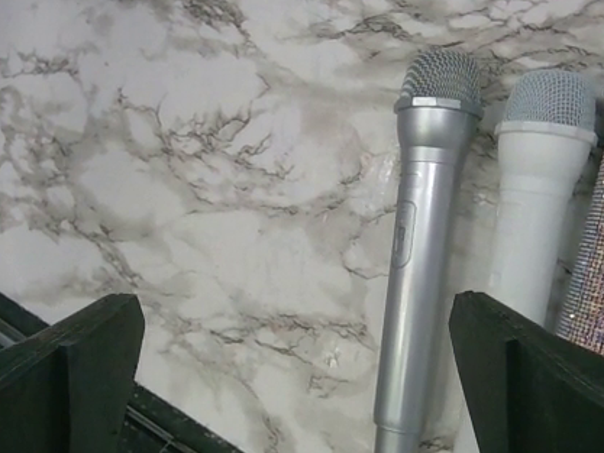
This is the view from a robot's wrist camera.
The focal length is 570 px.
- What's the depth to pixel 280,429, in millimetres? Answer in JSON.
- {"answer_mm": 384}
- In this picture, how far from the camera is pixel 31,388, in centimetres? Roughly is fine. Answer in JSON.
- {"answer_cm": 9}
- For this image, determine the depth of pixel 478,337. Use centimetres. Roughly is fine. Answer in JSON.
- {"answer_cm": 12}
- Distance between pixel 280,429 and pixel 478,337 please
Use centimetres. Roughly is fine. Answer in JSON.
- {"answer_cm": 29}
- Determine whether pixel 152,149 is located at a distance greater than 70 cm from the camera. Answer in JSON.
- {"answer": false}
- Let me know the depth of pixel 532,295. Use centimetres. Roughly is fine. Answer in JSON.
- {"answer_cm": 28}
